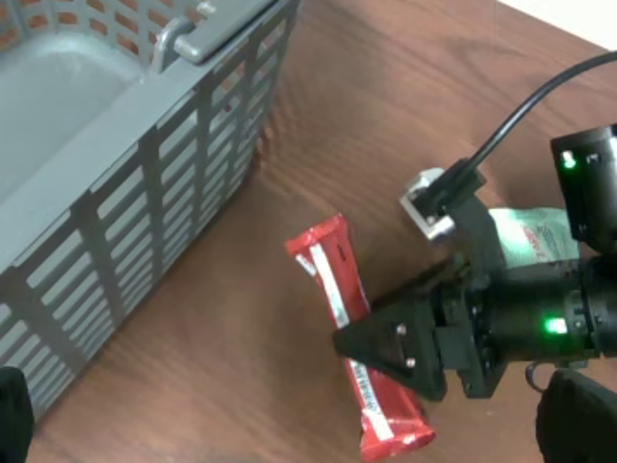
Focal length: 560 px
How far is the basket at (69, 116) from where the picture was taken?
45.7 cm.
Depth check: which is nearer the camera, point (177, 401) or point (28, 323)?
Point (28, 323).
